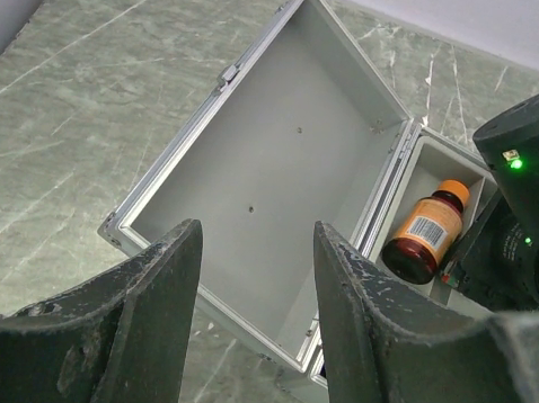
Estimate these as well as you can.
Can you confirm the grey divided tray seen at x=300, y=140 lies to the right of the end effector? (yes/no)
Yes.
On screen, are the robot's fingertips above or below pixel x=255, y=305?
The robot's fingertips appear above pixel x=255, y=305 in the image.
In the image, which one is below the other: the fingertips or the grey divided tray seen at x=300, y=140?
In the image, the fingertips are below the grey divided tray seen at x=300, y=140.
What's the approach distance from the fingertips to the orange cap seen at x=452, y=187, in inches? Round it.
7 inches forward.
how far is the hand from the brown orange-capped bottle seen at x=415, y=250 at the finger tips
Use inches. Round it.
It's 9 inches.
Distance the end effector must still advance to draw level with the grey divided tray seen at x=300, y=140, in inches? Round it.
That'd be 7 inches.
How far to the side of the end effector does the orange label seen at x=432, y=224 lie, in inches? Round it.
Roughly 5 inches to the right for the orange label seen at x=432, y=224.
